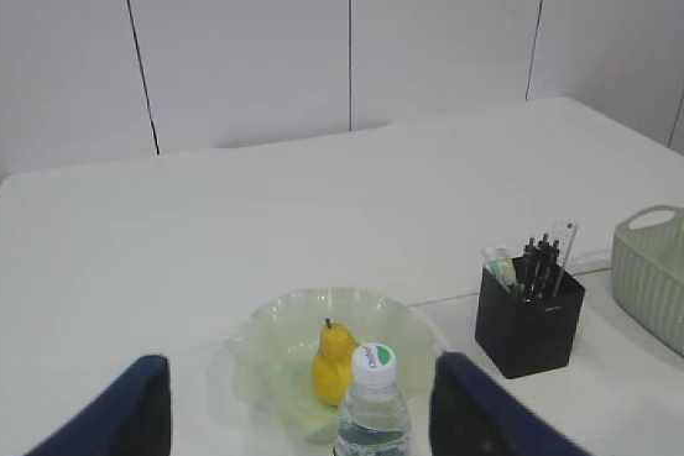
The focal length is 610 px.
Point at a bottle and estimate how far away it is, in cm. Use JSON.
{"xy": [372, 449], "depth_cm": 45.4}
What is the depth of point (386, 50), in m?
1.214
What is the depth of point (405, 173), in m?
1.095
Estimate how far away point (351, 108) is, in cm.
126.5
